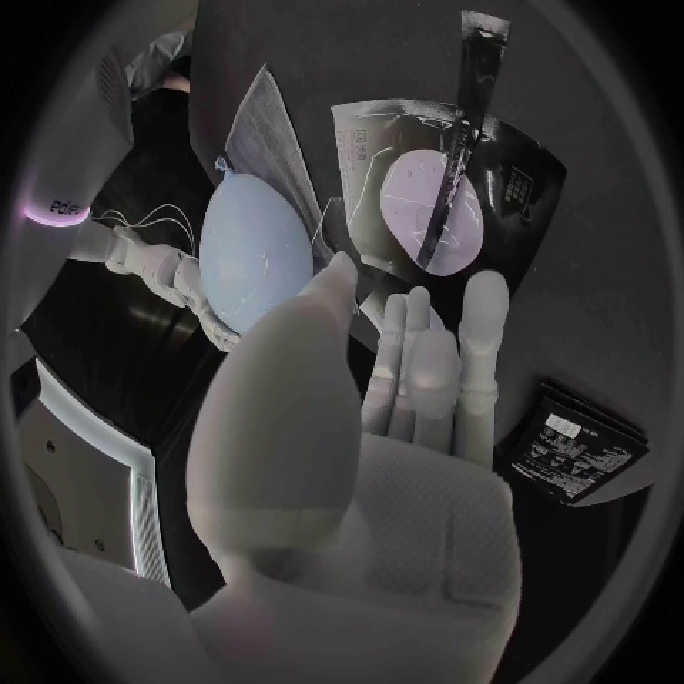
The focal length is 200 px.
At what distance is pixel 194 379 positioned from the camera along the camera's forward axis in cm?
120.3

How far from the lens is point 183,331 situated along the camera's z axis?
3.633ft

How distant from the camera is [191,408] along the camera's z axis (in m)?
1.110

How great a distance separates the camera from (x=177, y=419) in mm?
1120

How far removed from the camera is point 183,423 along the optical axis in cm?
108.3

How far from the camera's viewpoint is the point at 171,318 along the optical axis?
1.019 meters

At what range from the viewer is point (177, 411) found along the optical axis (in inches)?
45.44

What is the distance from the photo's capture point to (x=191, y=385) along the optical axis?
119.2cm

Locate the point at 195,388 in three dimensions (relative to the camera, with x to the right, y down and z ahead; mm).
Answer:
(-1082, 264, 1165)

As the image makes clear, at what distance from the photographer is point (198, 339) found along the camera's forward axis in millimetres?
1203
